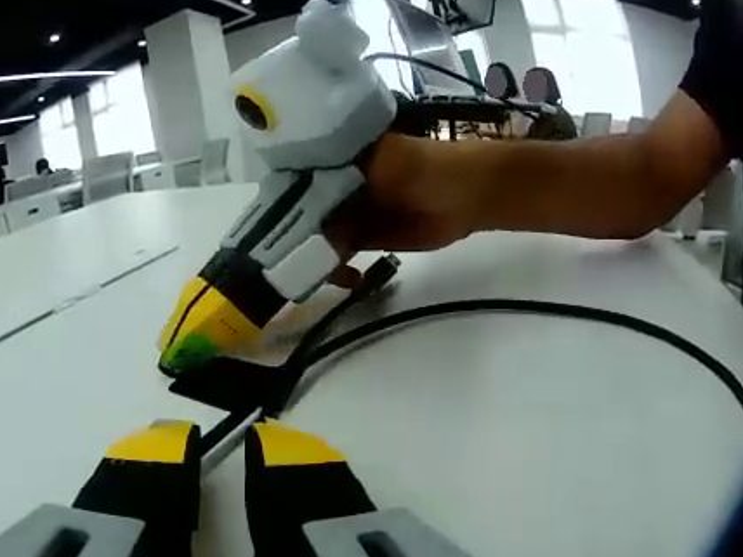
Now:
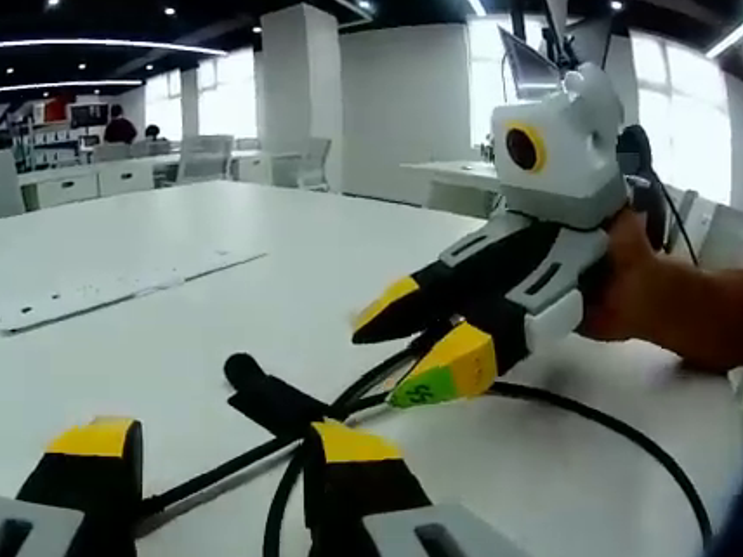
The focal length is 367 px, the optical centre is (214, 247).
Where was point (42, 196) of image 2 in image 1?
out of view
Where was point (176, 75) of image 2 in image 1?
[67, 103]
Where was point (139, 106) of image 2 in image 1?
[35, 141]
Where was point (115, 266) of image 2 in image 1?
[31, 289]
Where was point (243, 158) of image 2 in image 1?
[145, 172]
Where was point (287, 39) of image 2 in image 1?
[172, 47]
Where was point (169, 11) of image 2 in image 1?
[54, 38]
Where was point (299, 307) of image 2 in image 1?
hidden
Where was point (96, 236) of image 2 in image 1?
[9, 267]
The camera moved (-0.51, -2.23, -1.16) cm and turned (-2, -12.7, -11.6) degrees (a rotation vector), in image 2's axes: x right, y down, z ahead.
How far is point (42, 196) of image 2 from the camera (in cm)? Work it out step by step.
In image 1: out of view, so can't triangulate
Estimated depth ≈ 207.6 cm
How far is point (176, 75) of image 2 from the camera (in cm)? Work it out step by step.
In image 1: (67, 103)
Lens distortion: too large to triangulate
Estimated depth ≈ 594.6 cm
